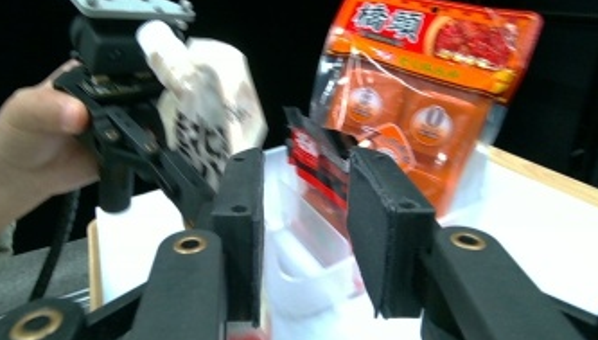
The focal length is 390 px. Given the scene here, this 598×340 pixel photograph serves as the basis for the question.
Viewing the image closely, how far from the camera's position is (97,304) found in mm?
366

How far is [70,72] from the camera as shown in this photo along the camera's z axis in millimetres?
222

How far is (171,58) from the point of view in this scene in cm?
17.6

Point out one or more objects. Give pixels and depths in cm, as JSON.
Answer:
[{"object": "pouch", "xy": [212, 114], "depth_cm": 16.8}]

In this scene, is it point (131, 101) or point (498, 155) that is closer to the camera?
point (131, 101)

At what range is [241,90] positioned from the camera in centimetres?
15.9

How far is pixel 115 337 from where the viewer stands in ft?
0.203

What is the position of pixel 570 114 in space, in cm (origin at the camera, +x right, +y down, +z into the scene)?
(98.6, -20.5, 147.1)

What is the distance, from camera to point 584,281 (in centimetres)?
35.5

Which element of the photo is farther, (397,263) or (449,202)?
(449,202)

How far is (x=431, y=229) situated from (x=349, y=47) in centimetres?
35.2

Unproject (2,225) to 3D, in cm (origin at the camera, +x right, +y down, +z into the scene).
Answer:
(-21.1, 4.0, 26.6)

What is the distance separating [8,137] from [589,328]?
27.5 cm

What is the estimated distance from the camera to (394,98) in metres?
0.388

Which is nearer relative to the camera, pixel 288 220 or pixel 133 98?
pixel 133 98

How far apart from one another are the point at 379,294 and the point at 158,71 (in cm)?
14.8

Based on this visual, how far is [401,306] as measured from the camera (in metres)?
0.082

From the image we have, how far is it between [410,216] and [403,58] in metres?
0.346
